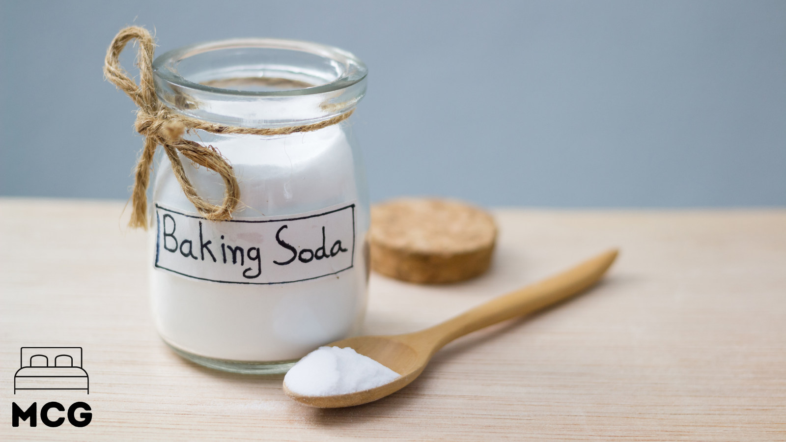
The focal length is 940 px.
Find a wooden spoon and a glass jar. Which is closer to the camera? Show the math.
Wooden spoon: pixel (456, 327), depth ≈ 26.2 cm
Glass jar: pixel (275, 215), depth ≈ 22.3 cm
Comparison: 22.3 < 26.2
Closer: glass jar
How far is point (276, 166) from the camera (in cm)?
22.3
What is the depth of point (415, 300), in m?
0.295
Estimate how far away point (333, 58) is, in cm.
25.0
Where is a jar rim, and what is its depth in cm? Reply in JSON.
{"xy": [322, 50], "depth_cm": 25.1}
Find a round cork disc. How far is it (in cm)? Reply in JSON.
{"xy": [430, 240], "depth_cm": 30.9}
